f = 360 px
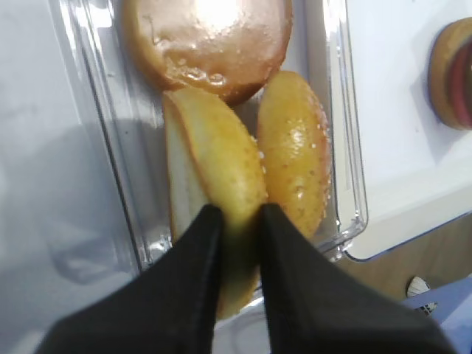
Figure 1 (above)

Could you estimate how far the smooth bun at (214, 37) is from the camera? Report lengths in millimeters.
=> Around 178mm
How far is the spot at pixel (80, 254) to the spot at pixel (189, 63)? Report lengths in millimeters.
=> Around 106mm
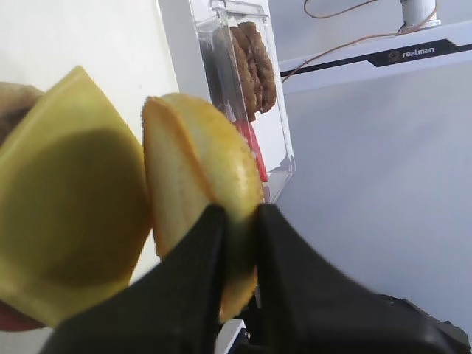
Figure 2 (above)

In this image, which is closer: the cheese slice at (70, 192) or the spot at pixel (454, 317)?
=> The cheese slice at (70, 192)
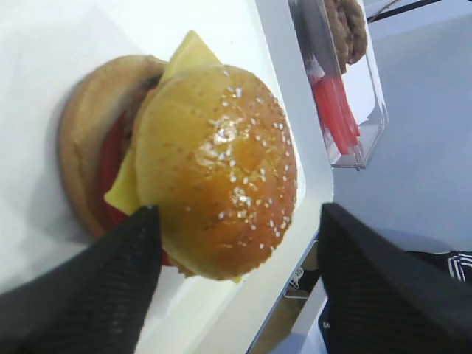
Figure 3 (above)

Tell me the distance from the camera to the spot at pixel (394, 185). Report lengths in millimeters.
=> Around 1634mm
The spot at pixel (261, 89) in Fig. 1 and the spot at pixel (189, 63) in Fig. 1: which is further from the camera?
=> The spot at pixel (261, 89) in Fig. 1
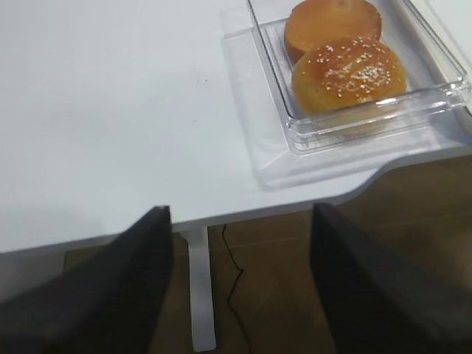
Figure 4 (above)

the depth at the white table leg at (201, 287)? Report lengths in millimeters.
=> Around 1054mm
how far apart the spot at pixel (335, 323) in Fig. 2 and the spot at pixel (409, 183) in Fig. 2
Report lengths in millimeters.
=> Around 1580mm
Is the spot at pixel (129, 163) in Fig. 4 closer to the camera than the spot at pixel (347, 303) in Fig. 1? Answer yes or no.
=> No
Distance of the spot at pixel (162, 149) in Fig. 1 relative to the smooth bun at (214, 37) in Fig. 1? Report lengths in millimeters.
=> Around 64mm
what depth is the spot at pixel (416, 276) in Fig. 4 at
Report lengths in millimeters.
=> Around 74mm
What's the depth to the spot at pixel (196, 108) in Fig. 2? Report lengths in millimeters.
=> Around 123mm
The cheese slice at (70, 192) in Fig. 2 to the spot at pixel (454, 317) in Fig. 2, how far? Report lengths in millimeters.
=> Around 1852mm
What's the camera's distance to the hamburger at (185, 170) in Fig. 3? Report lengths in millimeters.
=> Around 117mm
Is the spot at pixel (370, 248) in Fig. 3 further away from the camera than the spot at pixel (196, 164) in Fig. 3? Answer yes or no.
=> No
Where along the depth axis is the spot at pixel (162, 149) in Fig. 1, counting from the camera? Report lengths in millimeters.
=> Around 192mm
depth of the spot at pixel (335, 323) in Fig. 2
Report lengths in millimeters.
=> Around 54mm
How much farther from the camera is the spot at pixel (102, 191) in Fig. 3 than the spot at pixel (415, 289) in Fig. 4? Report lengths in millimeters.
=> 74mm
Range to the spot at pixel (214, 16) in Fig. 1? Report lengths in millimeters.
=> Around 177mm
